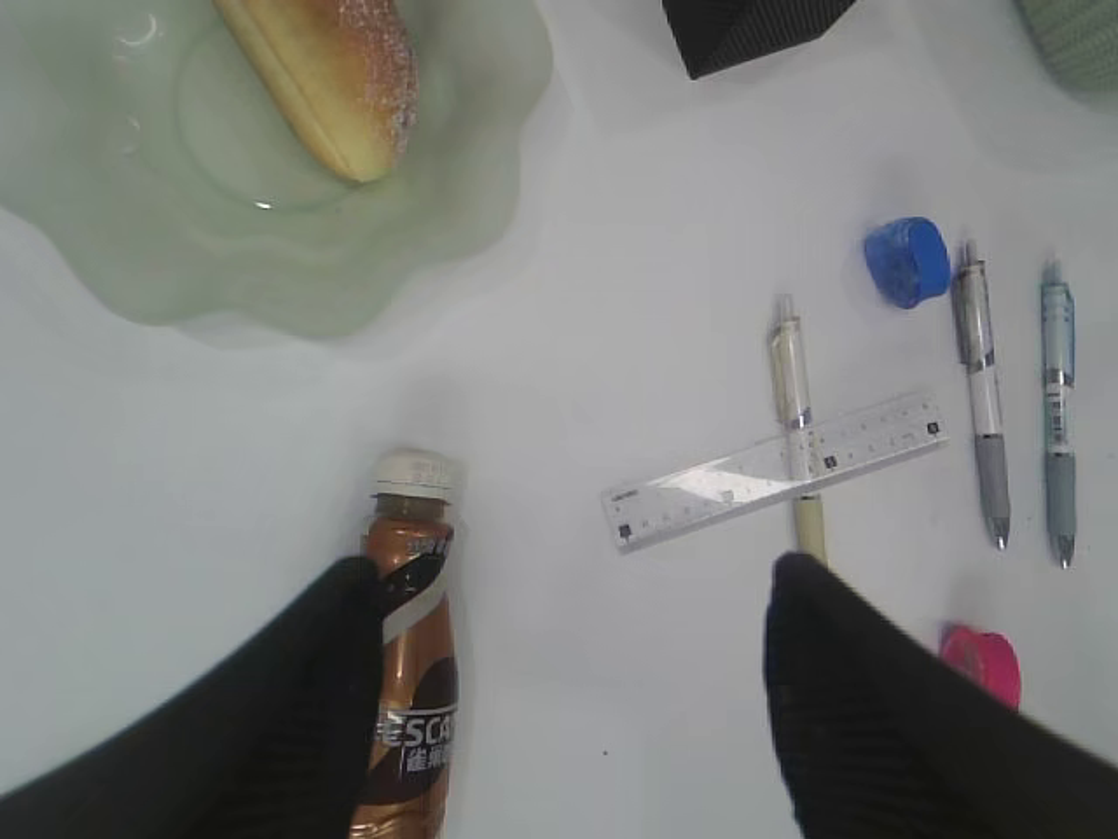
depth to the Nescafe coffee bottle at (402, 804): 31.7 cm.
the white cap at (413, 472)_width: 1.9 cm.
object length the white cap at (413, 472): 3.0 cm.
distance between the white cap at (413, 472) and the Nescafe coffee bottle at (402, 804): 12.2 cm.
